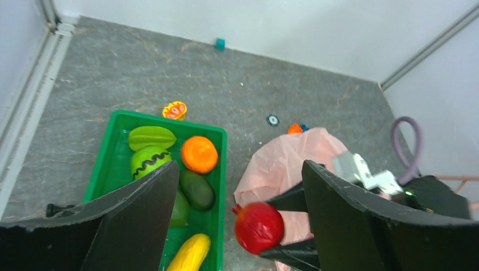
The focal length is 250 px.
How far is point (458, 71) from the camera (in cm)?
80.1
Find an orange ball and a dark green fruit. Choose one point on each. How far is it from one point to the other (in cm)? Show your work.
Orange ball: pixel (198, 149), depth ≈ 52.3 cm
Dark green fruit: pixel (195, 186), depth ≈ 48.5 cm
Difference across the image ≈ 7.1 cm
Depth difference = 52.3 - 48.5 = 3.8 cm
Distance = √(difference across the image² + depth difference²) = √(7.1² + 3.8²) = 8.1 cm
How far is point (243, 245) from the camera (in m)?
0.342
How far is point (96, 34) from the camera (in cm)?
65.3
